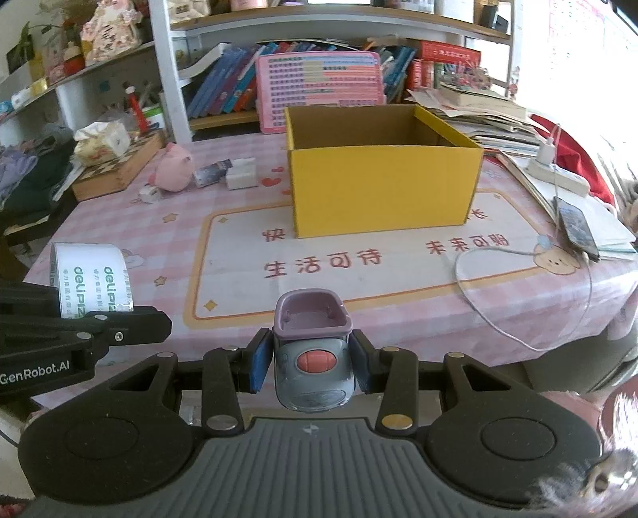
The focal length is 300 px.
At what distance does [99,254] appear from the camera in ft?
0.456

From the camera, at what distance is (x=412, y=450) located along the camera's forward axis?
45mm

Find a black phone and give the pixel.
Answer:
(576, 227)

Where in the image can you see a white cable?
[519,252]

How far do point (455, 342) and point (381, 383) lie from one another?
24.6cm

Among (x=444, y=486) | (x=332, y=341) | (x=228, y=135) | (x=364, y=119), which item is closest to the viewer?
(x=444, y=486)

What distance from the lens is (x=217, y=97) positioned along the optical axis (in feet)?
2.291

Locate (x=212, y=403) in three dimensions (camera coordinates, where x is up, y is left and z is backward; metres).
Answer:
(-0.033, 0.023, -0.061)

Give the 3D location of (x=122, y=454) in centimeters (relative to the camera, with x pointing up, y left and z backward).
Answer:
(-3.5, 3.4, -3.8)

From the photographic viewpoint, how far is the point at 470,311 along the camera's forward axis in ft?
0.903

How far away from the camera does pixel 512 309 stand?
27.7 cm

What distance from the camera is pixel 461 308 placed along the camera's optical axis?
0.916 ft

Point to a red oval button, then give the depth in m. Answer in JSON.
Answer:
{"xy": [314, 358], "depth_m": 0.119}

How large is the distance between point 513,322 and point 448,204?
0.173 meters

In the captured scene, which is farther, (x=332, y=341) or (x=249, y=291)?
(x=249, y=291)

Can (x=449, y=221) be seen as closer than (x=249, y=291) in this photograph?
No

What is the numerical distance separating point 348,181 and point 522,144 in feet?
1.797

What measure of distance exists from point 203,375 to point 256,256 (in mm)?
281

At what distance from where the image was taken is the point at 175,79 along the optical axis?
1.886 ft

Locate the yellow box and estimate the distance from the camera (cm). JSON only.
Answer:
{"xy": [382, 192], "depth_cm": 33.3}

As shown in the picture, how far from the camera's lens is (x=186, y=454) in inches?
1.67

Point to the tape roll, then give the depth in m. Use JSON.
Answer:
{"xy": [89, 281], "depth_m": 0.126}
